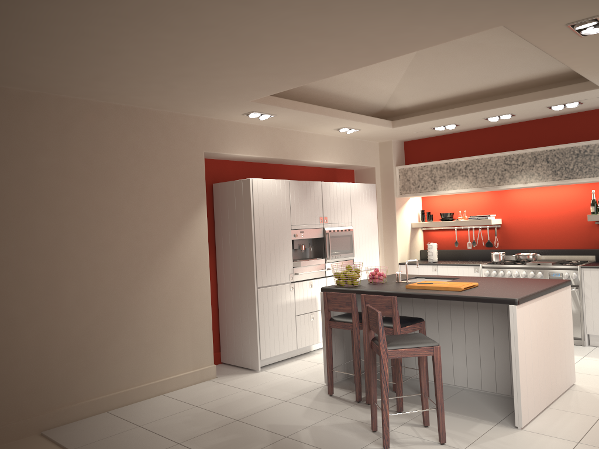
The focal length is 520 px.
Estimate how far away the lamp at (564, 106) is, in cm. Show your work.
Edge pixels: (548, 108), (581, 102)
Actual size ≈ 40.9 cm
Size in the image = √((581 - 548)² + (108 - 102)²) = 34 px
Depth = focal length × actual size / size in the image = 520 × 40.9 / 34 = 625.5 cm
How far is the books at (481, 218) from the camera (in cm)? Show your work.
Edge pixels: (468, 218), (495, 217)
Actual size ≈ 41.6 cm
Size in the image = √((495 - 468)² + (218 - 217)²) = 27 px
Depth = focal length × actual size / size in the image = 520 × 41.6 / 27 = 801.2 cm
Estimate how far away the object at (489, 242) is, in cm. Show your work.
Edge pixels: (487, 227), (489, 247)
Actual size ≈ 32.4 cm
Size in the image = √((489 - 487)² + (247 - 227)²) = 20 px
Depth = focal length × actual size / size in the image = 520 × 32.4 / 20 = 842.4 cm
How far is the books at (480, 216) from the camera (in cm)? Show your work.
Edge pixels: (469, 216), (495, 216)
Actual size ≈ 41.3 cm
Size in the image = 495 - 469 = 26 px
Depth = focal length × actual size / size in the image = 520 × 41.3 / 26 = 826.0 cm
